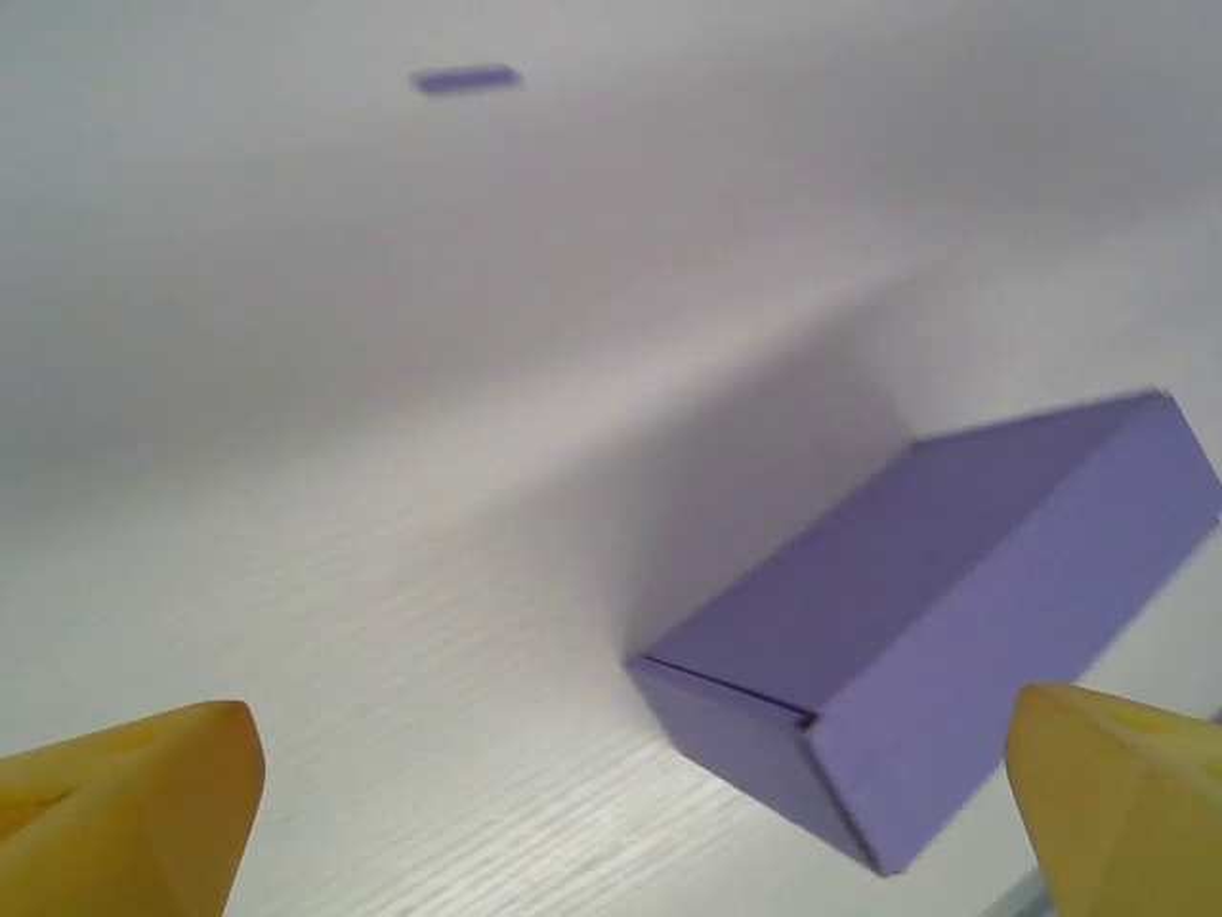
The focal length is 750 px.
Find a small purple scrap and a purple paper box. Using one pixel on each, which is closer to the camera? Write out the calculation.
Small purple scrap: pixel (482, 77), depth ~ 25.7 cm
Purple paper box: pixel (846, 682), depth ~ 16.8 cm
Depths: 16.8 < 25.7
Answer: purple paper box
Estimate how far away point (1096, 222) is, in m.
0.366
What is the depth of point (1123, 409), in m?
0.222
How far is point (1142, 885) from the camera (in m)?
0.070
